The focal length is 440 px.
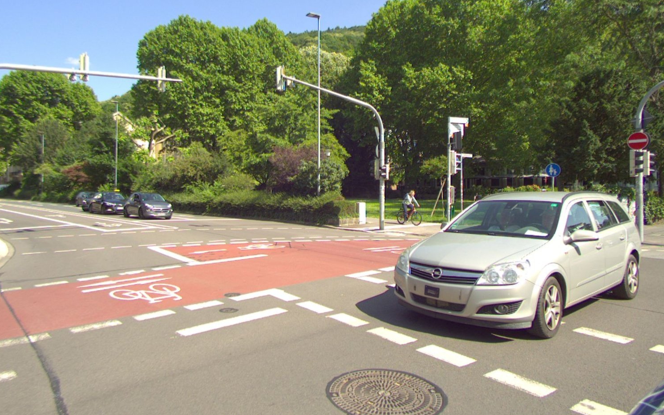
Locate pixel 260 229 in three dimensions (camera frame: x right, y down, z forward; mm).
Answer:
(-2946, 840, 17983)

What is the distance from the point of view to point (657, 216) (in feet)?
73.6

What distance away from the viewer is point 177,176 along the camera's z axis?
34.1m

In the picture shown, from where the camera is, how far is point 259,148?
3930 centimetres

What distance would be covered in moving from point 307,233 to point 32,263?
29.3 feet

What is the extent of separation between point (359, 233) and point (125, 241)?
8.31m

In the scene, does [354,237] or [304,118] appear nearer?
[354,237]

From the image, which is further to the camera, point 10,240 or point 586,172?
point 586,172

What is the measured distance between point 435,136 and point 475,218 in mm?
61423

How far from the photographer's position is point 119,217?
2342 centimetres

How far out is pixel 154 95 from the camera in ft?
226

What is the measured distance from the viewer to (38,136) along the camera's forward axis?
66307mm

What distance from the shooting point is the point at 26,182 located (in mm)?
71465

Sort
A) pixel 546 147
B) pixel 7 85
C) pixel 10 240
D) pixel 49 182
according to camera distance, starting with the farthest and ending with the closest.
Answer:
pixel 7 85
pixel 49 182
pixel 546 147
pixel 10 240

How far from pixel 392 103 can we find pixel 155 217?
51122 mm

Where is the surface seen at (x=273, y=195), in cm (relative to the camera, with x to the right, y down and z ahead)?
(-347, -68, 2557)

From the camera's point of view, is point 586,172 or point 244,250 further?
point 586,172

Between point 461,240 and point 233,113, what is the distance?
232 ft

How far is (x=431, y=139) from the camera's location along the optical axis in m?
78.9

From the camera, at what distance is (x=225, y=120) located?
69.0 metres

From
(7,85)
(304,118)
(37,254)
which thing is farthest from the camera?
(7,85)

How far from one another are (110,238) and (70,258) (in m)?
4.35

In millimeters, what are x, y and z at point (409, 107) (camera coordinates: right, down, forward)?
(11064, -13868, 64169)
